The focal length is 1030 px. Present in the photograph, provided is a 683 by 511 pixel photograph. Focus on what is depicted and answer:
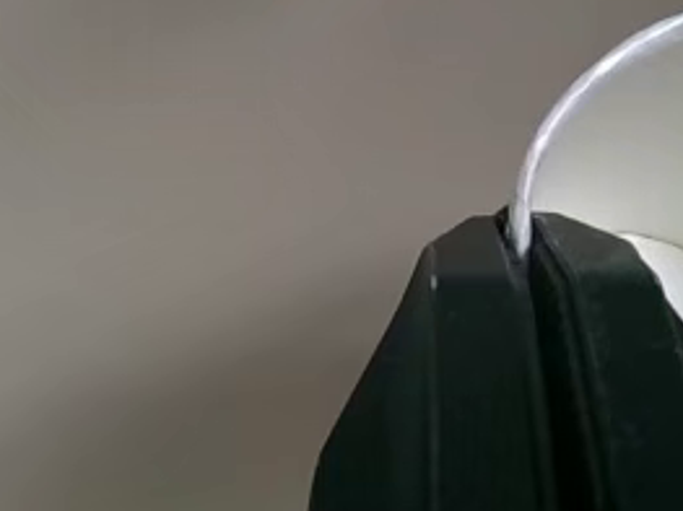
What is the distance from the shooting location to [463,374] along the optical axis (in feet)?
0.221

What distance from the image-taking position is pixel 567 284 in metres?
0.075

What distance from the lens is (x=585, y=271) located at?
0.075 meters

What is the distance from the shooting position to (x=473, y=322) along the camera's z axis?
0.234ft

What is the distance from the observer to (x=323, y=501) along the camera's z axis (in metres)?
0.064
